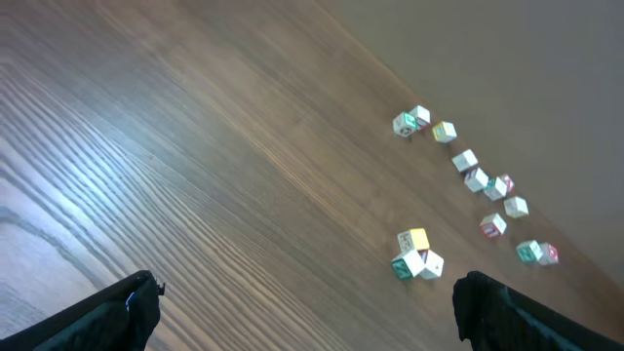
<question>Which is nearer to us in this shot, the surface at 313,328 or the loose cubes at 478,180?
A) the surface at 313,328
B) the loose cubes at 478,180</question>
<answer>A) the surface at 313,328</answer>
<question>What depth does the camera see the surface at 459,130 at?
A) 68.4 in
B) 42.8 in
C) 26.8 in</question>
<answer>C) 26.8 in</answer>
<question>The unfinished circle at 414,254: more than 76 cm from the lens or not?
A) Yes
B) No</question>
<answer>B) No</answer>
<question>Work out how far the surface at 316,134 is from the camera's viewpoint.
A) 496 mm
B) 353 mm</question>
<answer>A) 496 mm</answer>
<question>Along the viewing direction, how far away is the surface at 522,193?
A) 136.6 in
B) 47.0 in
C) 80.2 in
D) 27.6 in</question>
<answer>D) 27.6 in</answer>
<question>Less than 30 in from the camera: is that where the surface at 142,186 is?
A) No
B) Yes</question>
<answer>B) Yes</answer>
